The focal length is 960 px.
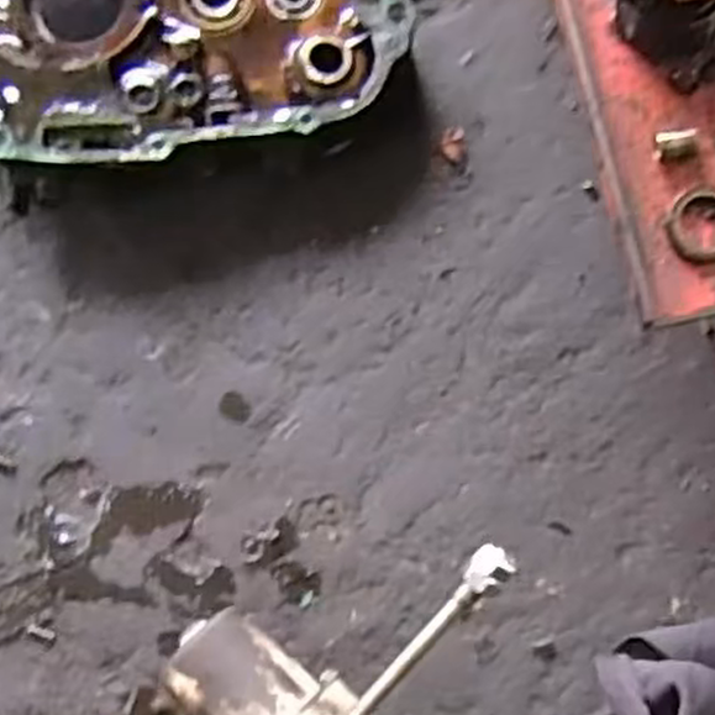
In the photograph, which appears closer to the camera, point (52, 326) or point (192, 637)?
point (192, 637)

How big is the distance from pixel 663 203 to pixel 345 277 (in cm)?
21.7

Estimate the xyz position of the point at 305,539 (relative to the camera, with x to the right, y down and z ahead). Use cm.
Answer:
(-2.7, 9.5, 49.9)

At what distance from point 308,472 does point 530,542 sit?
0.12 metres

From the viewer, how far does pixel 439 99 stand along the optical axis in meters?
0.54

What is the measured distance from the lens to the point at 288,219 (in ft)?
1.75

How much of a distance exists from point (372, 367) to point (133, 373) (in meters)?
0.13

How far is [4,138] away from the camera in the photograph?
49.9 centimetres

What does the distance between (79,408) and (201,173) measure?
143 mm

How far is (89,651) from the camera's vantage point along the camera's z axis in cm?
50.3

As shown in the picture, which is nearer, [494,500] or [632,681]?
[632,681]

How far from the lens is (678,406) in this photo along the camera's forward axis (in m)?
0.49

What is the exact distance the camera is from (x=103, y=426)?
20.78 inches

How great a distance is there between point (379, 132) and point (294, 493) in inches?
7.95

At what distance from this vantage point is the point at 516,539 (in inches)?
19.24

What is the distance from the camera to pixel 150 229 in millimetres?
533

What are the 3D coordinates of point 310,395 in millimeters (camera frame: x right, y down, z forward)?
(-25, 21, 514)

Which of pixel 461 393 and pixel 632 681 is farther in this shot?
pixel 461 393

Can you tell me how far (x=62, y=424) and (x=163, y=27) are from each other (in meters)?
0.22

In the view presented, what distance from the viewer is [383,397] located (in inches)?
20.10

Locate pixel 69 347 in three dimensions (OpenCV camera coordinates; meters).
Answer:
(-0.157, -0.005, 0.539)
